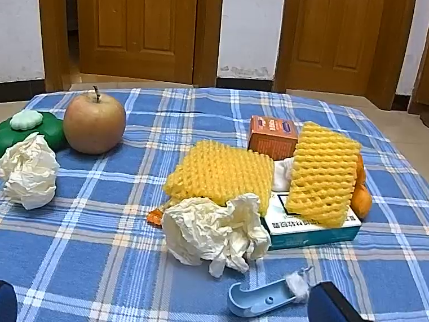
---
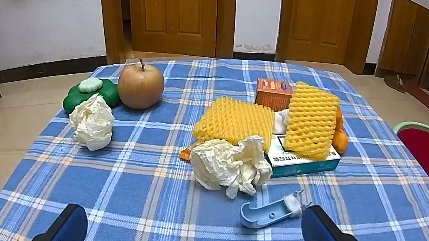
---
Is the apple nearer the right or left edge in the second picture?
Left
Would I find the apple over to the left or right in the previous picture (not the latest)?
Left
